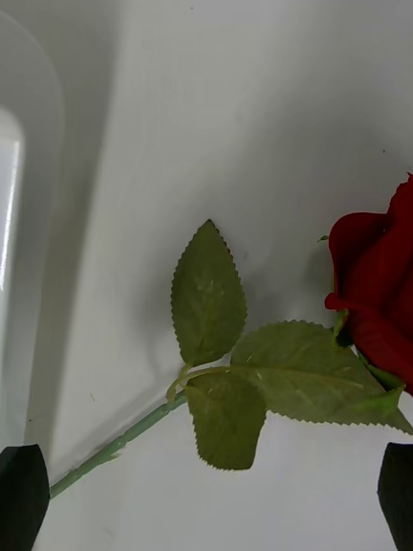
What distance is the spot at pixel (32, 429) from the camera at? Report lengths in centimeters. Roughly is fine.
Roughly 18 cm from the viewpoint.

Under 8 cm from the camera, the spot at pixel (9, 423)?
no

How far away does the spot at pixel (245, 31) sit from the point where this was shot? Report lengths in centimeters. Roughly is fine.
Around 12 cm.

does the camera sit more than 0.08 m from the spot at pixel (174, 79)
yes

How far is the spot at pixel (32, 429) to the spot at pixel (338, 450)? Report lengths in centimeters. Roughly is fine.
That's roughly 16 cm.

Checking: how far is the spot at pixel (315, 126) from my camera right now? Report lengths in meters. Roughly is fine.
About 0.13 m.

